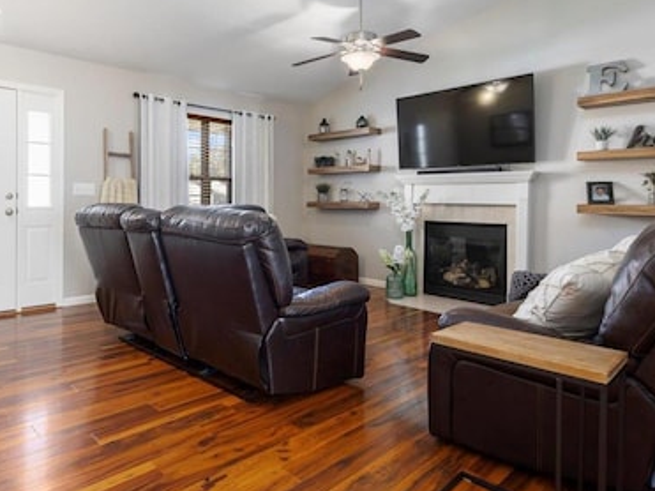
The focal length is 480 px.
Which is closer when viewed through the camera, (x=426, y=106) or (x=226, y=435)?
(x=226, y=435)

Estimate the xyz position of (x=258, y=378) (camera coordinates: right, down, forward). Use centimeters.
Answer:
(-38, 69, 261)

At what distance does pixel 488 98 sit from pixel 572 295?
346cm

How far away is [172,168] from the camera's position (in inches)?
212

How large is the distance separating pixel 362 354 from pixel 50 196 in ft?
11.5

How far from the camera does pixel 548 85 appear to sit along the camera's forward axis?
4777mm

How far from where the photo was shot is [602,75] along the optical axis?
4.42 meters

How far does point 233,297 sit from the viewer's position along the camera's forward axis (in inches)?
100

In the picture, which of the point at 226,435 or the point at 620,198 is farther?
the point at 620,198

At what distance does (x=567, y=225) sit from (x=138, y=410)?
406 cm

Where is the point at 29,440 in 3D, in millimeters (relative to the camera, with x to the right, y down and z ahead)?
(-1364, 883, 2157)

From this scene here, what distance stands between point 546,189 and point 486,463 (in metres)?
3.34

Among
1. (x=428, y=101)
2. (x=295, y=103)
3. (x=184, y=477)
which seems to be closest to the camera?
(x=184, y=477)

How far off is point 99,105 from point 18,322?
228cm

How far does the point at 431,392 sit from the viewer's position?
7.72ft

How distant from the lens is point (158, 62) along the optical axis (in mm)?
4925

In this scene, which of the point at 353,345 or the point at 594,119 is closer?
the point at 353,345

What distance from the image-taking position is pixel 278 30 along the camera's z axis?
4.73m

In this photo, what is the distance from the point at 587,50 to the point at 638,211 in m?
1.54

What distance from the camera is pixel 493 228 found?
5.26 meters

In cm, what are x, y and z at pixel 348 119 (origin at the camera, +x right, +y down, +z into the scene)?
(26, -173, 650)

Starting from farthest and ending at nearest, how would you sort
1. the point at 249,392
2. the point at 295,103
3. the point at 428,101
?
the point at 295,103 → the point at 428,101 → the point at 249,392

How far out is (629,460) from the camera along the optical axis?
192 cm
